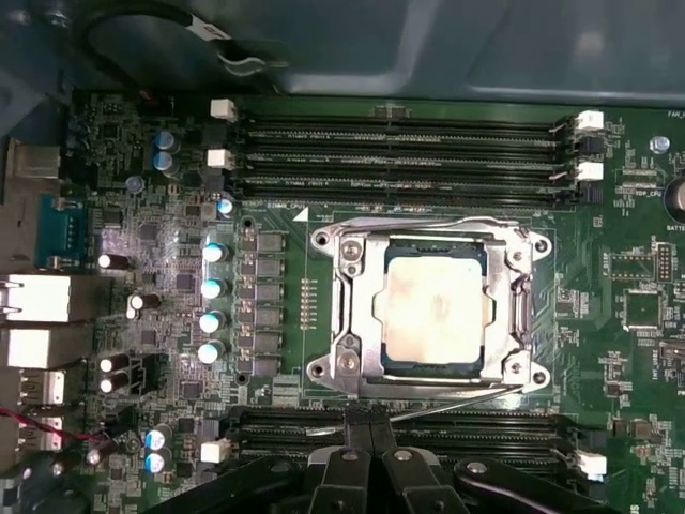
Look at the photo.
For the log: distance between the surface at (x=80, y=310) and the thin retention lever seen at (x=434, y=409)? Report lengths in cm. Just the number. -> 15
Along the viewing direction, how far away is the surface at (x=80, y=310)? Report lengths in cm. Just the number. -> 16
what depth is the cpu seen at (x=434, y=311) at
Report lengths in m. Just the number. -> 0.17
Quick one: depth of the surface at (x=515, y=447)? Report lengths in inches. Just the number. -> 7
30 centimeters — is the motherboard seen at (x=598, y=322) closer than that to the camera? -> yes
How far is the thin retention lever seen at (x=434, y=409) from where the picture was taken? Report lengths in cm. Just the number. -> 18
